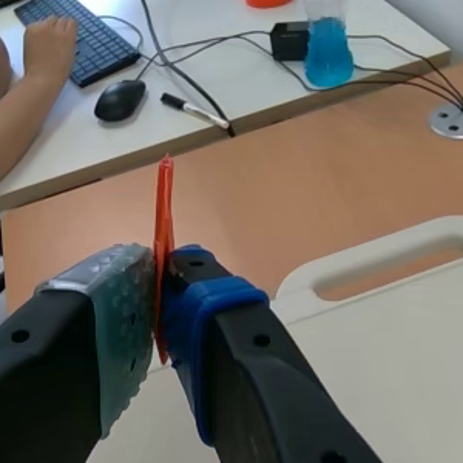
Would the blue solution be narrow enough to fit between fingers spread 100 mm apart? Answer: Yes
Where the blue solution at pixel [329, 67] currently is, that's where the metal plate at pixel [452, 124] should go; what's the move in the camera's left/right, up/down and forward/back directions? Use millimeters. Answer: Left 141 mm, then up 99 mm, then forward 87 mm
